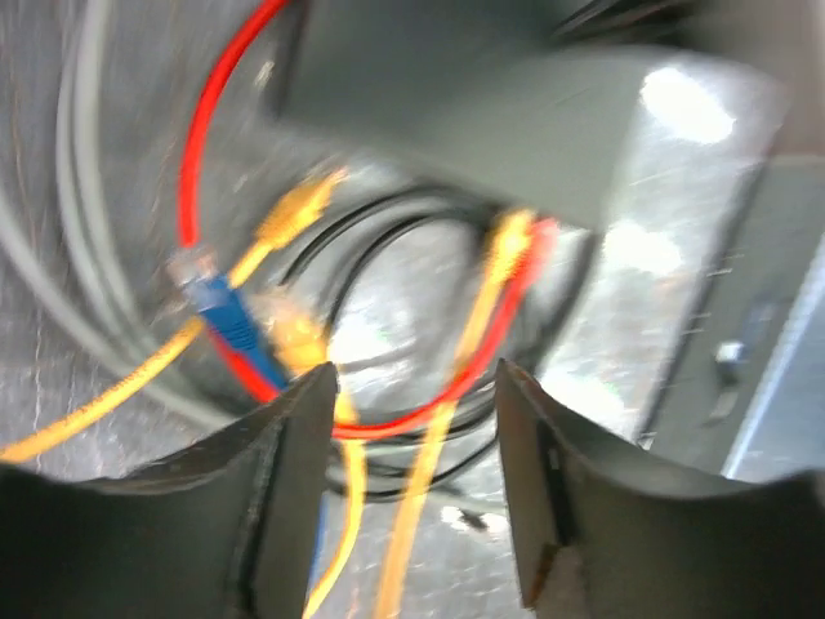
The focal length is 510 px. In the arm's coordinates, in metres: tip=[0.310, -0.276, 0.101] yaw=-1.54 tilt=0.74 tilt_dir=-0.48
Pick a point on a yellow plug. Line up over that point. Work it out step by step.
Yellow plug: at (299, 209)
Where the gripper would land: (332, 306)
Offset right in the picture ≈ -0.016 m
Offset up in the picture ≈ 0.045 m
Picture right, in the arm's axes = (cos(yaw), sin(yaw)) = (cos(-1.54), sin(-1.54)) = (0.031, -1.000)
Picture up, in the arm's axes = (-sin(yaw), cos(yaw)) = (1.000, 0.031)
Move = offset right × picture right + offset up × picture up = -0.016 × (0.031, -1.000) + 0.045 × (1.000, 0.031) = (0.045, 0.017) m
New position = tip + move = (0.310, -0.276) + (0.045, 0.017) = (0.355, -0.259) m
Length of the move = √(0.045² + 0.017²) = 0.048 m
Lined up before the move (within 0.02 m)? 0.048 ≥ 0.02, so no
